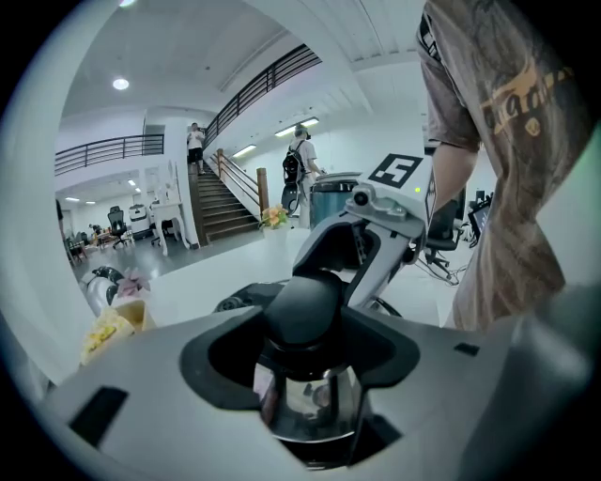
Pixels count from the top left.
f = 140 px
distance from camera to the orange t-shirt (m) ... Not in view.
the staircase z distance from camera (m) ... 2.82
